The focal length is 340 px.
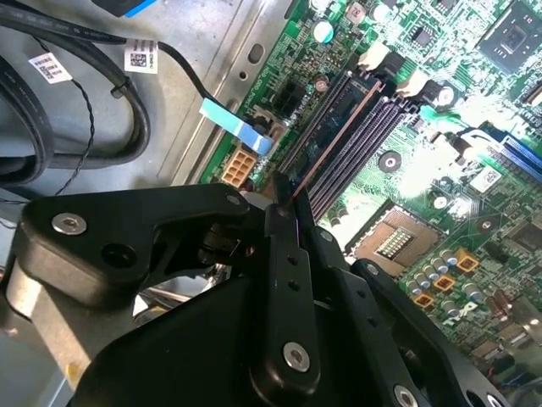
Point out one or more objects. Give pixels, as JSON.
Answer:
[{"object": "ram", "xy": [334, 140]}]

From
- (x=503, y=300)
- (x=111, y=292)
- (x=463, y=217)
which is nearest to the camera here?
(x=111, y=292)

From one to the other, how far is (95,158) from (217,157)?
0.065 meters

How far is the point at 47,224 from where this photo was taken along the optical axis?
0.066 meters

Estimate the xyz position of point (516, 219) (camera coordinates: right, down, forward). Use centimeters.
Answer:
(14.2, 0.9, 19.1)

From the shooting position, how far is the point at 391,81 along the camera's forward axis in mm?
146

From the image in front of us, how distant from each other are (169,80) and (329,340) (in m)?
0.143

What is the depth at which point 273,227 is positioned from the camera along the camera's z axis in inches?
4.34

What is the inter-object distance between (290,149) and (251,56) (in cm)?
4.7

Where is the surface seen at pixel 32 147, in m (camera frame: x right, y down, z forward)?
(-0.129, -0.030, 0.179)

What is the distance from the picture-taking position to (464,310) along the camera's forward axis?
0.230 meters

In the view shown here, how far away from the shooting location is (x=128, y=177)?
0.193m

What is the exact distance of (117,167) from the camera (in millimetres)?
190

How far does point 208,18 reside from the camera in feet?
0.502

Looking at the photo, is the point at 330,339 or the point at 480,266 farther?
the point at 480,266

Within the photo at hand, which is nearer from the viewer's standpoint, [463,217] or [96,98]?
[96,98]

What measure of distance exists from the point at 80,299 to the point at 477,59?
0.175 m

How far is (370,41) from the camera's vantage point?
144 mm
